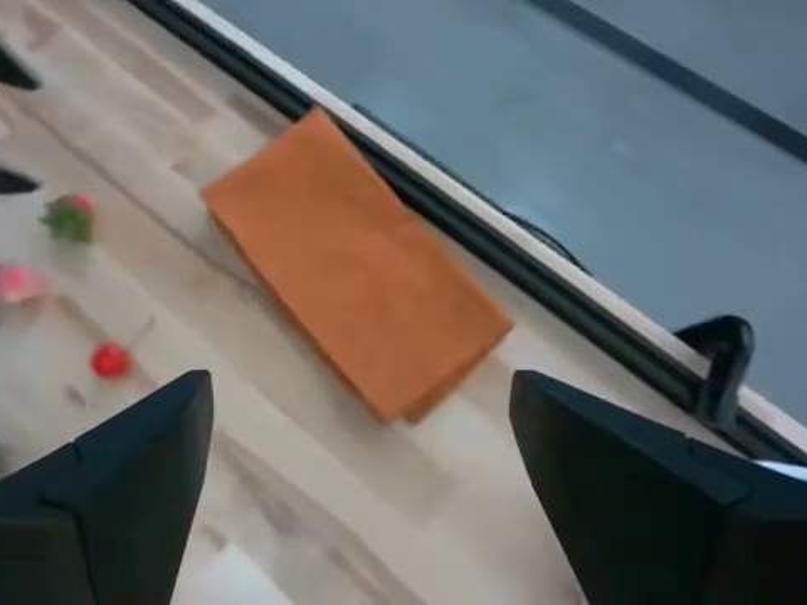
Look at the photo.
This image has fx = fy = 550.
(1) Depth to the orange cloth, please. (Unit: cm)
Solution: 41.4
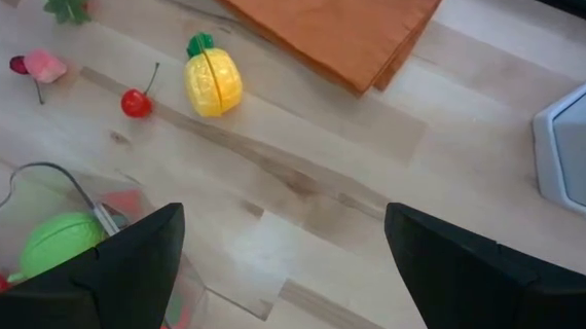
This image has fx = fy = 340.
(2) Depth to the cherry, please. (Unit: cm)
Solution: 30.1
